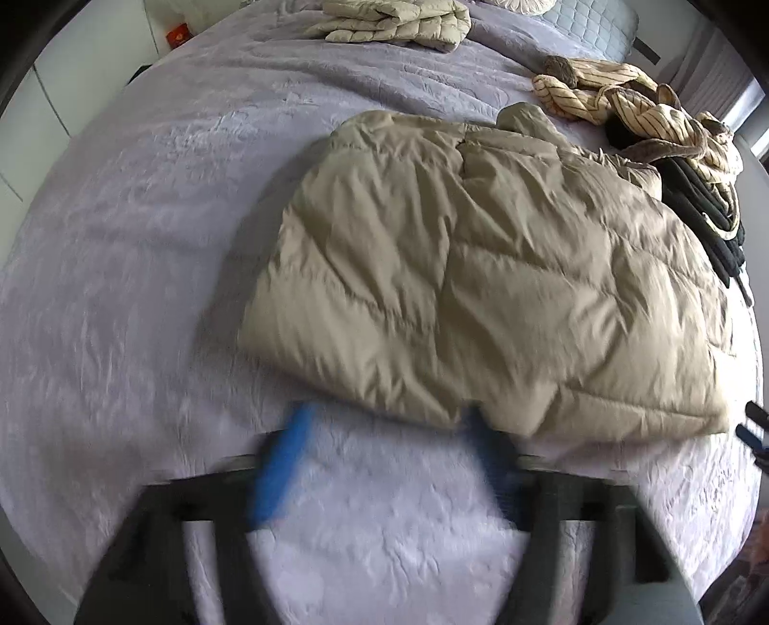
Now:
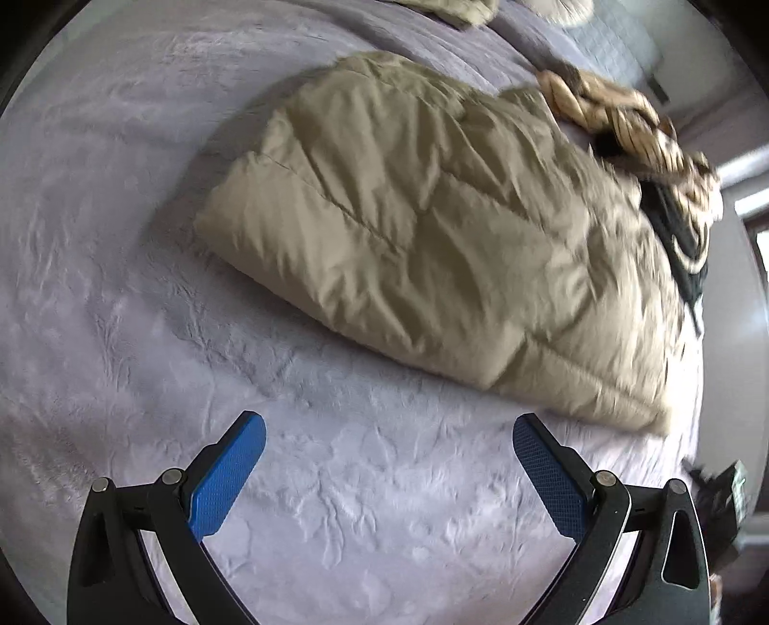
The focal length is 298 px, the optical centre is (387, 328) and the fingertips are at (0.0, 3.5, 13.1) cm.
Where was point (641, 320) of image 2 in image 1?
[680, 332]
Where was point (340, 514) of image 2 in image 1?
[404, 562]
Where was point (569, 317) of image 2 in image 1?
[600, 358]
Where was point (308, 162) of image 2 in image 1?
[326, 262]
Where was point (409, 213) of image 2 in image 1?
[429, 293]
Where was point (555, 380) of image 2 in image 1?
[594, 418]
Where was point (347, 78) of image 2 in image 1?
[343, 160]
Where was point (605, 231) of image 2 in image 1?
[629, 248]
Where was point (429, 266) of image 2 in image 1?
[455, 342]
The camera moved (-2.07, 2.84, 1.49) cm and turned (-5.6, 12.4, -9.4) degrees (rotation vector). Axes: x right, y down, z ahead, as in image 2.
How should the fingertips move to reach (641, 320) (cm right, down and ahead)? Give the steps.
Same point in image 1: (680, 332)
Lens distortion: too large to triangulate
Depth ≈ 18.6 cm
Right of the camera ≈ 21.8 cm
Down from the camera ≈ -0.6 cm
From the fingertips = (right, down, depth) − fingertips = (21.8, -0.6, 18.6) − (0.0, 3.5, 13.1) = (21.8, -4.1, 5.5) cm
Between the fingers? no
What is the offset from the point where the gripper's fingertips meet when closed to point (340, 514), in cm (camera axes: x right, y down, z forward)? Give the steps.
Same point in image 1: (404, 562)
Lens distortion: noticeable, but triangulation still works here
Without the rotation = (404, 562) rotated by (5.6, -12.4, 9.4) degrees = (306, 518)
Parallax in x = 306 − 340 = -34 px
Pixels from centre = 306 − 387 = -81 px
Depth = (focal length × move right − pixels from centre × move ahead) / parallax = (298 × (-2.07) − (-81) × 1.49) / (-34) = (-616.86 − (-120.69)) / (-34) = -496.17 / (-34) = 14.6 cm
Right of the camera ≈ -2.7 cm
Down from the camera ≈ 10.7 cm
From the fingertips = (right, down, depth) − fingertips = (-2.7, 10.7, 14.6) − (0.0, 3.5, 13.1) = (-2.7, 7.2, 1.5) cm
Between the fingers? no
